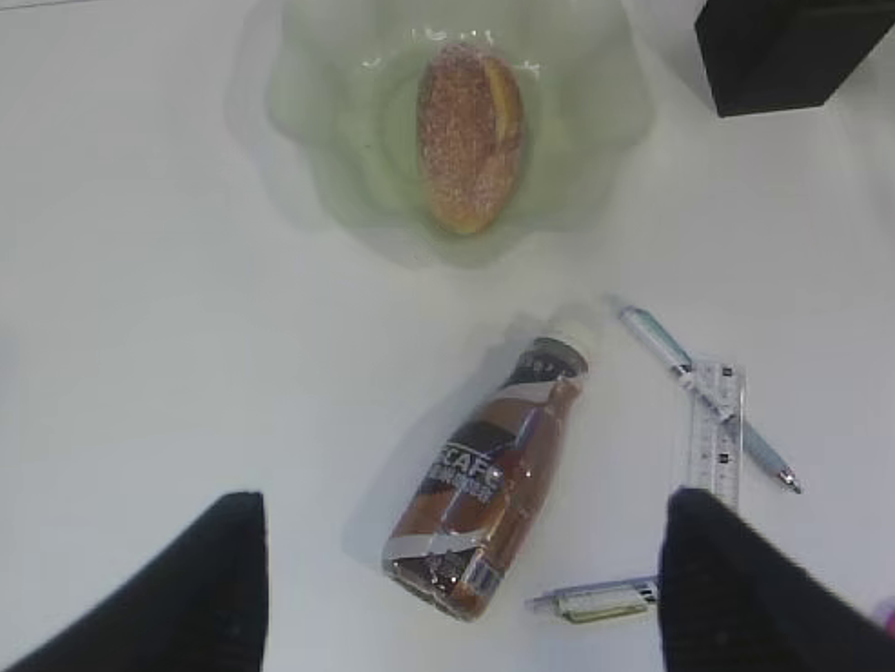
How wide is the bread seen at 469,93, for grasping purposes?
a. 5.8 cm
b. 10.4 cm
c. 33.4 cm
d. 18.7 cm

a

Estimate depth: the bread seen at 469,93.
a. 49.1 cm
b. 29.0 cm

a

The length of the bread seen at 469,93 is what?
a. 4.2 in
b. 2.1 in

a

